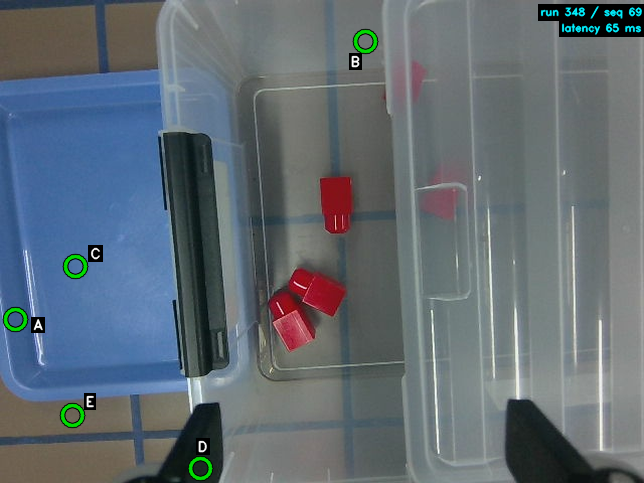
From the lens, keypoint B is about 437 mm away.
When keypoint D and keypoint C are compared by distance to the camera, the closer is keypoint D.
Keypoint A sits 491 mm from the camera.
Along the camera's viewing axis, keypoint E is 520 mm out.
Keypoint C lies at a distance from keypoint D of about 449 mm.
